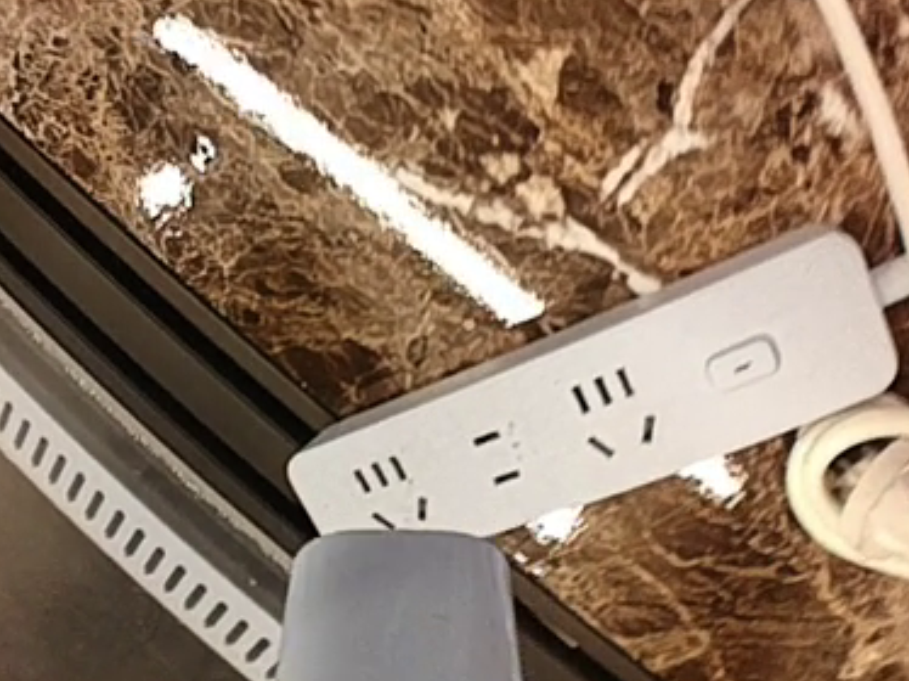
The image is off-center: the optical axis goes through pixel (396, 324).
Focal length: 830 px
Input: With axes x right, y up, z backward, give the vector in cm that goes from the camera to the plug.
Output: [12.1, -4.4, -17.0]
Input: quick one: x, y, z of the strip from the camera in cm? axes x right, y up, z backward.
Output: [5.4, -2.4, -21.1]
